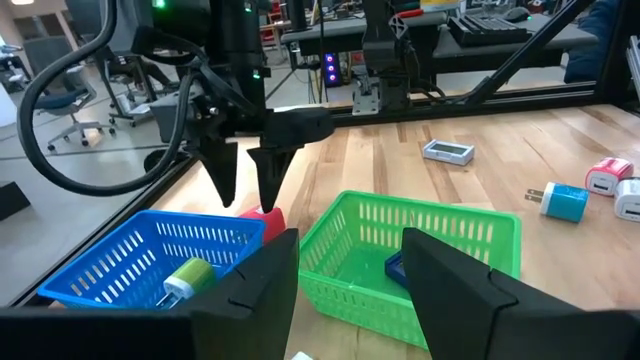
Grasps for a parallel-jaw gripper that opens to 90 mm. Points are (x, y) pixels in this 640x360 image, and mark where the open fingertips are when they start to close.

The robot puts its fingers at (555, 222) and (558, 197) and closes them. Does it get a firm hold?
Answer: Yes

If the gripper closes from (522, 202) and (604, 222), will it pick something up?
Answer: Yes

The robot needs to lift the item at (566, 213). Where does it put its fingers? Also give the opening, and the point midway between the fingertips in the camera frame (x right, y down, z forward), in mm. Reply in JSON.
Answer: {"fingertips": [[527, 213], [597, 206]], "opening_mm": 67, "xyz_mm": [236, 27, 317]}

